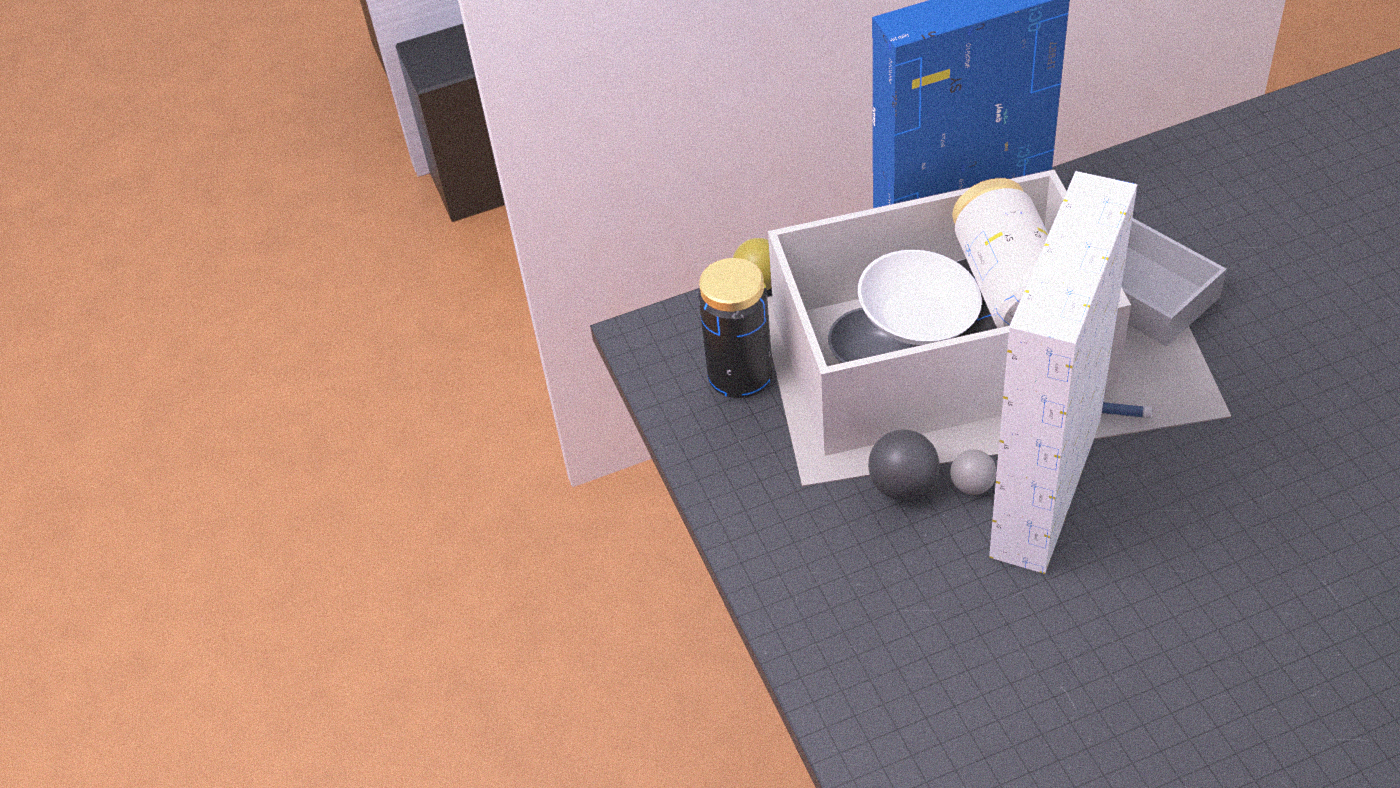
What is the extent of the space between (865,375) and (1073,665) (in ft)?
1.05

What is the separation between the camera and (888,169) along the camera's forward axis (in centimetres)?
166.5

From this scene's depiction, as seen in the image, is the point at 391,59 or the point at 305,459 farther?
the point at 391,59

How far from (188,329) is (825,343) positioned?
1.40 m

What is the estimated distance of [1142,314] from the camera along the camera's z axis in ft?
5.41

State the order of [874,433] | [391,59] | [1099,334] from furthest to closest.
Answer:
1. [391,59]
2. [874,433]
3. [1099,334]

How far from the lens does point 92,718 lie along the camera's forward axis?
2.21 m

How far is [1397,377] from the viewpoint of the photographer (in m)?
1.60

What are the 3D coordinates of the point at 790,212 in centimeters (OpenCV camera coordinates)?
(12.1, -24.2, 218.2)

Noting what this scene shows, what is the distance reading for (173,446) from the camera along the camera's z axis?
2.53 meters

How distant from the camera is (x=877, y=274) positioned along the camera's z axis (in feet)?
5.32

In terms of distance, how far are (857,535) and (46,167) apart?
2.07 m

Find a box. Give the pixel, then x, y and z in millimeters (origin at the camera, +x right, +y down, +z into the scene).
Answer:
(964, 94), at (260, -295, 1608)

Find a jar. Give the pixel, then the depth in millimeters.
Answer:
(1000, 242), 1553 millimeters

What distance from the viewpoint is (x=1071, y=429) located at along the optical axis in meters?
1.38

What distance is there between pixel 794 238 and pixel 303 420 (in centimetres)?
116.5

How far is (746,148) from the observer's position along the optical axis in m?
2.07

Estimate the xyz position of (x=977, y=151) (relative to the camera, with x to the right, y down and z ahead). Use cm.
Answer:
(28.4, -24.8, 167.1)
